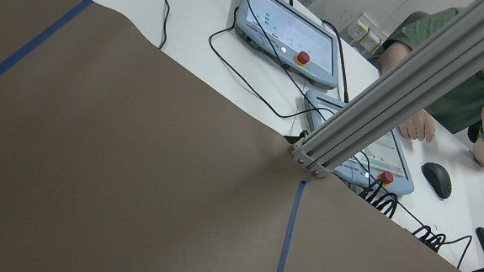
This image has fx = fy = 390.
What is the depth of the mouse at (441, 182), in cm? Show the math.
Real size ≈ 10.2 cm
Opposite edges: (428, 163), (449, 194)
Apparent size = √((449 - 428)² + (194 - 163)²) = 37 px
Distance from the camera = focal length × real size / apparent size = 390 × 10.2 / 37 = 107.5 cm
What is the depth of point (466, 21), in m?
0.41
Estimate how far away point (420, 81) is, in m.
0.47
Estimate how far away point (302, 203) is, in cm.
58.8
